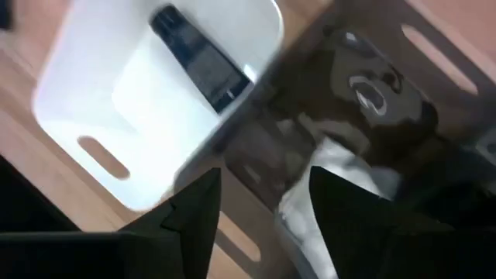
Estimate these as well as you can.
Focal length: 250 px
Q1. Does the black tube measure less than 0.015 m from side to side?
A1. no

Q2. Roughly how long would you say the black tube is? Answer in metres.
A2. 0.100 m

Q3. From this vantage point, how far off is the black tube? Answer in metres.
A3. 0.226 m

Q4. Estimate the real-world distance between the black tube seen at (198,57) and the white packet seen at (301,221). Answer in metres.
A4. 0.164 m

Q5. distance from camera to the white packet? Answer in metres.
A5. 0.195 m

